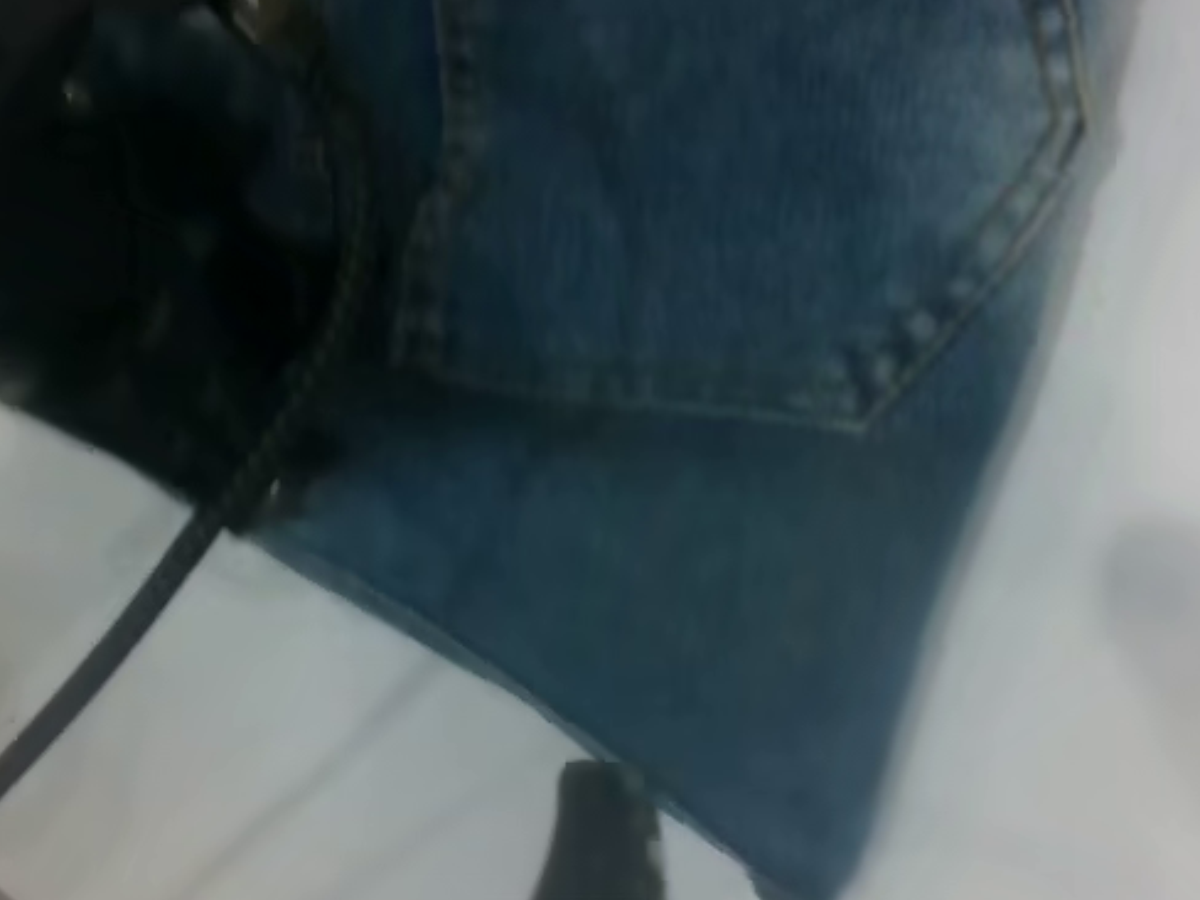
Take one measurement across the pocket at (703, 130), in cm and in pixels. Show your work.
True span ≈ 13.6 cm
Opposite edges: (440, 117), (1073, 150)
Span in pixels = √((1073 - 440)² + (150 - 117)²) = 634 px
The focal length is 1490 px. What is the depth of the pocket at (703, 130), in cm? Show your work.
Depth = focal length × true span / span in pixels = 1490 × 13.6 / 634 = 32.0 cm
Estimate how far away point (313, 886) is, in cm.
39.6
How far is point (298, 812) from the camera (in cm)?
39.8
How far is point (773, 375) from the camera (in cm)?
31.2
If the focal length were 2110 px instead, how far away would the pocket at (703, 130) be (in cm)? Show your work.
Depth = focal length × true span / span in pixels = 2110 × 13.6 / 634 = 45.3 cm
